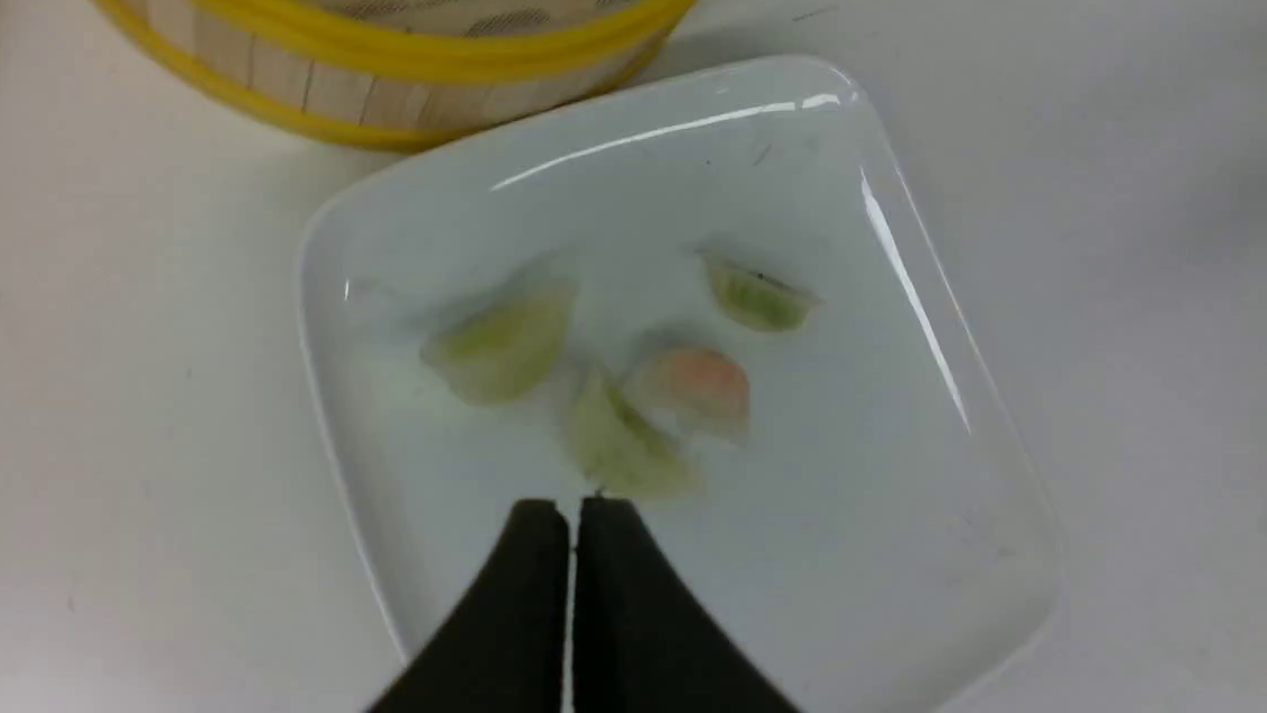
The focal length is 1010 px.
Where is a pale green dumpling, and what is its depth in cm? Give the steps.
Position in the image: (766, 305)
Opposite edges: (708, 280), (804, 320)
Size in pixels = √((804 − 708)² + (320 − 280)²) = 104 px
Physical size ≈ 4.1 cm
Depth = focal length × physical size / size in pixels = 1010 × 4.1 / 104 = 39.8 cm
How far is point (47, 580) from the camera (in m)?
0.295
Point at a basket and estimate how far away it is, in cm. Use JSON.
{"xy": [393, 27], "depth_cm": 29.1}
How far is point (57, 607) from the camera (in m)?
0.294
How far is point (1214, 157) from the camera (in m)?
0.475
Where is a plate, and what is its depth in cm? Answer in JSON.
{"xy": [860, 543], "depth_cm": 37.3}
